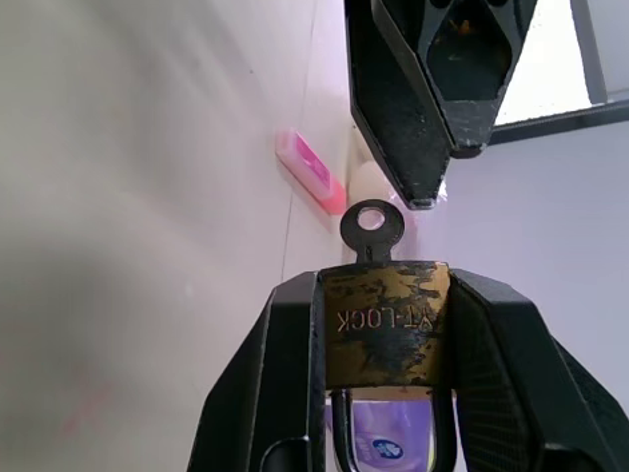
<question>Can you measure the padlock at x=387, y=325 to the key at x=374, y=233? Give it in mm.</question>
<answer>22 mm</answer>
<question>Could you check if the key at x=374, y=233 is closer to the camera than 200 mm?</question>
<answer>Yes</answer>
<question>Could you work out the distance between the point at x=171, y=32 and the point at x=445, y=123? Give it in mm.</question>
<answer>183 mm</answer>
<question>Tell me if the point at x=441, y=333 is nearer to the camera than 60 mm.</question>
<answer>No</answer>
<question>What distance separates the padlock at x=387, y=325 from the camera? Give it in mm.</question>
<answer>90 mm</answer>
<question>How do the point at x=414, y=154 and the point at x=123, y=141 compare, which is closer to the camera?</question>
<answer>The point at x=414, y=154</answer>
<question>whats closer to the camera the point at x=144, y=189 or the point at x=445, y=123</question>
<answer>The point at x=445, y=123</answer>
